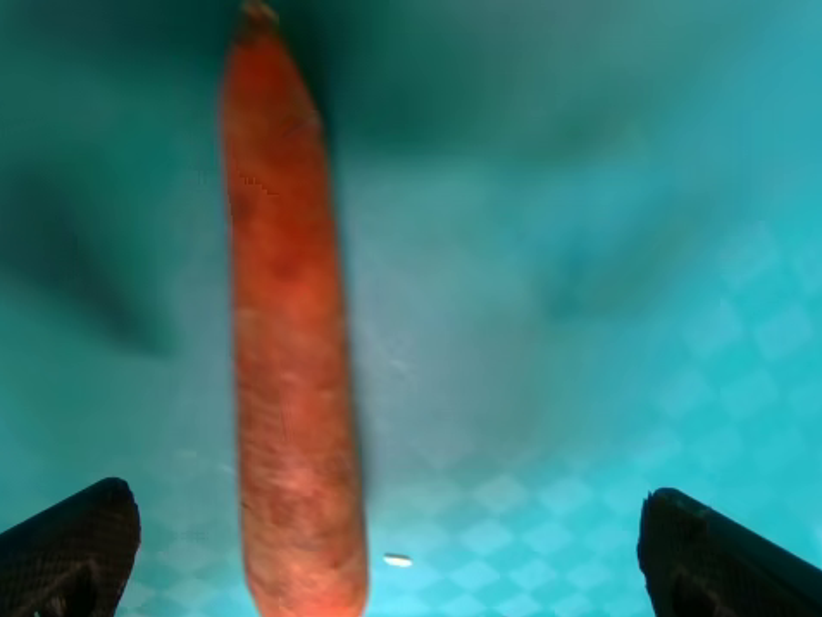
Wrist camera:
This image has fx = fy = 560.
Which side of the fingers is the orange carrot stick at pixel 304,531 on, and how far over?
1.6 cm left

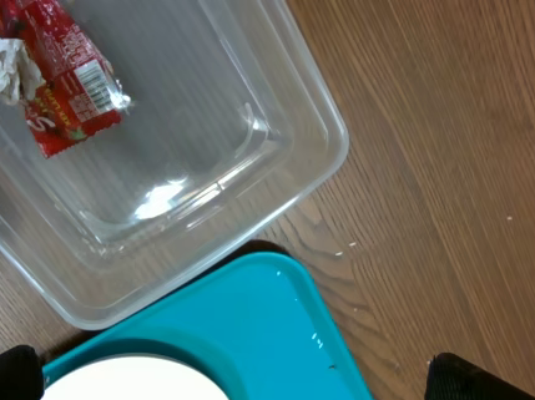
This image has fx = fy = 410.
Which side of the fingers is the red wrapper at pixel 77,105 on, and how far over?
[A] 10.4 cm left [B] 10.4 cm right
A

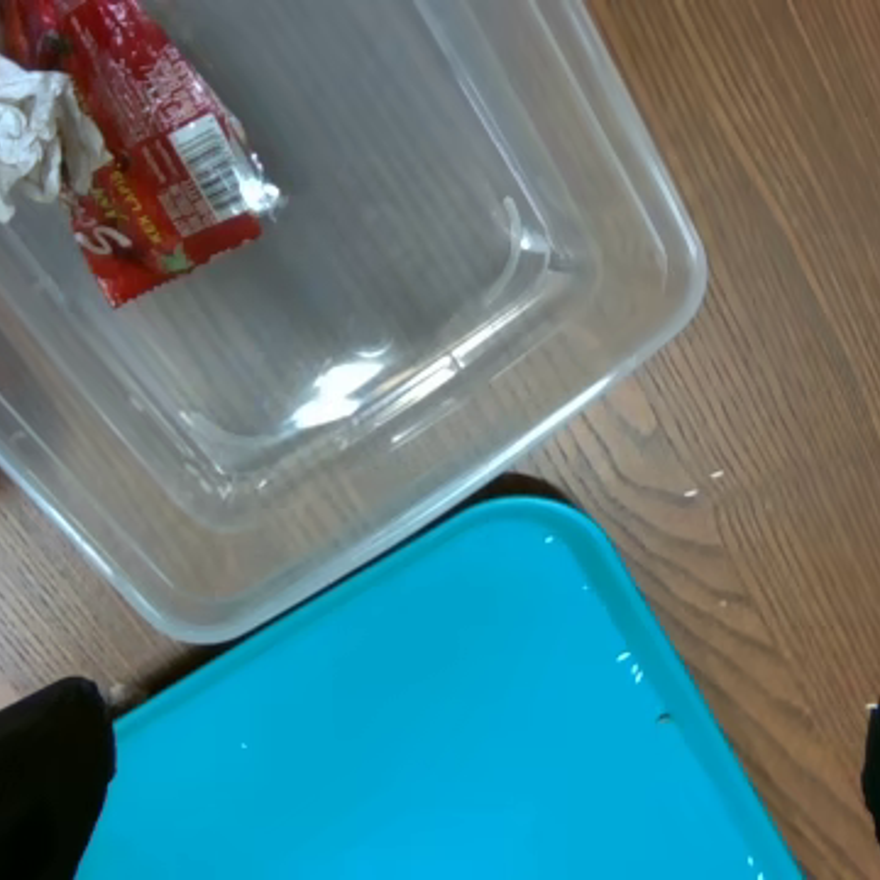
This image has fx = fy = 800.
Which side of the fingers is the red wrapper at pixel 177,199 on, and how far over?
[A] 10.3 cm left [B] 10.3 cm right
A

